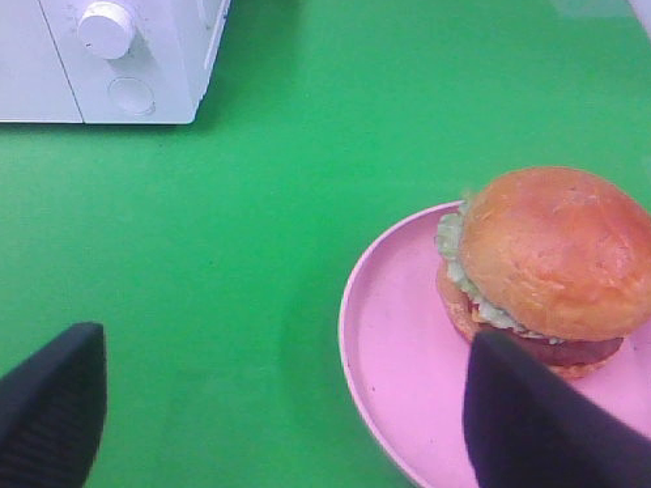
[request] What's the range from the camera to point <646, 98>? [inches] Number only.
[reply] 21.5
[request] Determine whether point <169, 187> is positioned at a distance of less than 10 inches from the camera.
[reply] nope
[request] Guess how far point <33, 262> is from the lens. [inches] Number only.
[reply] 17.7
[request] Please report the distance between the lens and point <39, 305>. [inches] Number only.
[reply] 16.9
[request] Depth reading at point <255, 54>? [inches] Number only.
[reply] 23.5
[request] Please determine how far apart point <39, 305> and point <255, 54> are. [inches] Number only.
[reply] 11.9
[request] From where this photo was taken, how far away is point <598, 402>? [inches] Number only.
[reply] 15.0
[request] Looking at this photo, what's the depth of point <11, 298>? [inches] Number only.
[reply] 17.0
